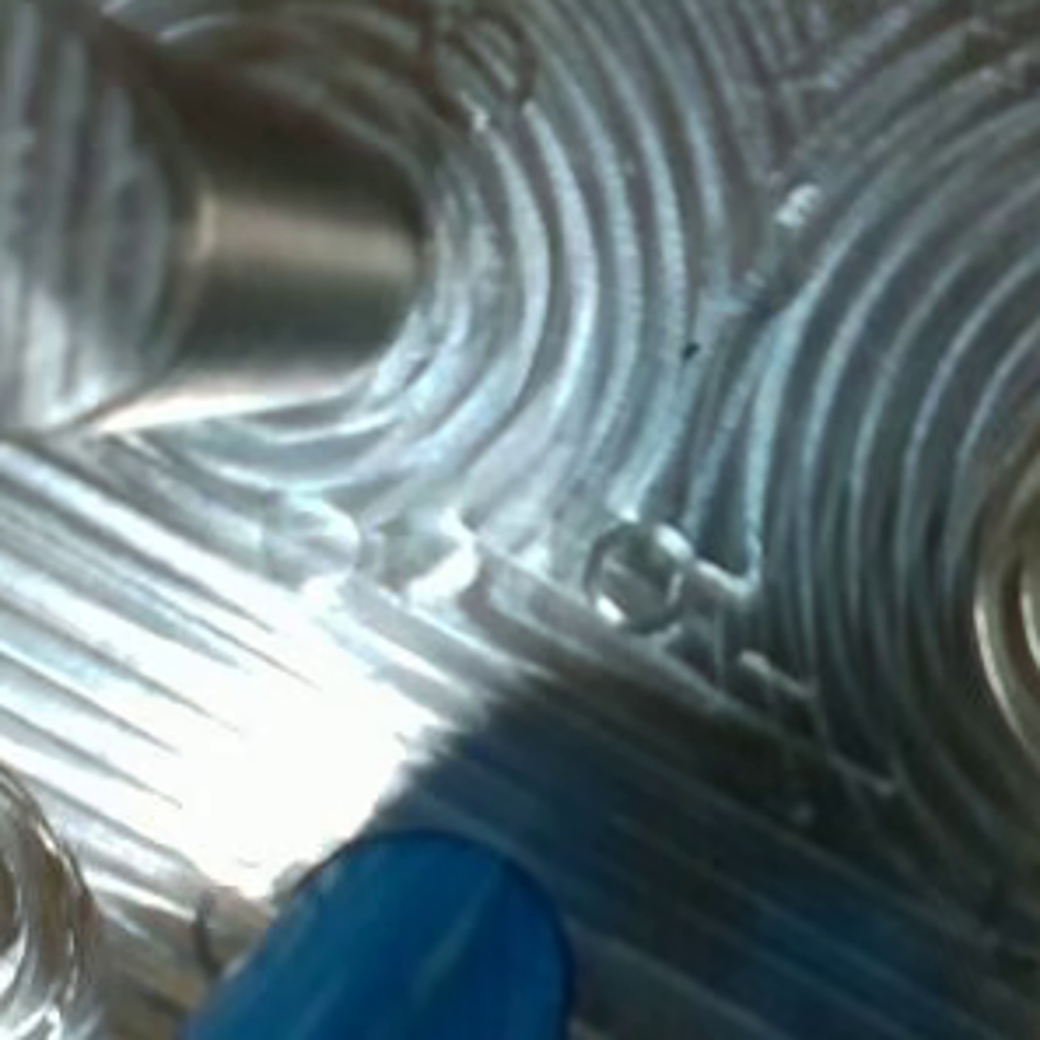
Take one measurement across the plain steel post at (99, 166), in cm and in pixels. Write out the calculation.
True span ≈ 1.5 cm
Endpoints: (99, 12), (99, 425)
Span in pixels = 425 - 12 = 413 px
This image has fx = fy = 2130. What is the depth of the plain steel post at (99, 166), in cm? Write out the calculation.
Depth = focal length × true span / span in pixels = 2130 × 1.5 / 413 = 7.7 cm
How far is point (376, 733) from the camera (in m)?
0.129
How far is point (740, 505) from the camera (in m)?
0.125
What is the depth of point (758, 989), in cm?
13.2
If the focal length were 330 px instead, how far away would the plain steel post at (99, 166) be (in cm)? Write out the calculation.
Depth = focal length × true span / span in pixels = 330 × 1.5 / 413 = 1.2 cm
